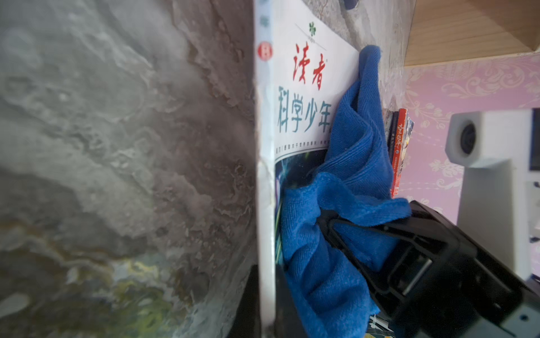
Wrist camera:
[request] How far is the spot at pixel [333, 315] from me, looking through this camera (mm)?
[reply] Approx. 103 mm.
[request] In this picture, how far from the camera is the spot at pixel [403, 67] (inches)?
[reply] Approx. 19 in.
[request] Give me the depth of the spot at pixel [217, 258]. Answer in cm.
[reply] Approx. 10 cm.
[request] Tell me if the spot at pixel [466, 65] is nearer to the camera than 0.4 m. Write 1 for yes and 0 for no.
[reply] 0
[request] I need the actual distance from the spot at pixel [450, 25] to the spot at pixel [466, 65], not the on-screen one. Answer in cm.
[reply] Approx. 21 cm.
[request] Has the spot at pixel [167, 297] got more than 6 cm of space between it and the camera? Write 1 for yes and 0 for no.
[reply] 1
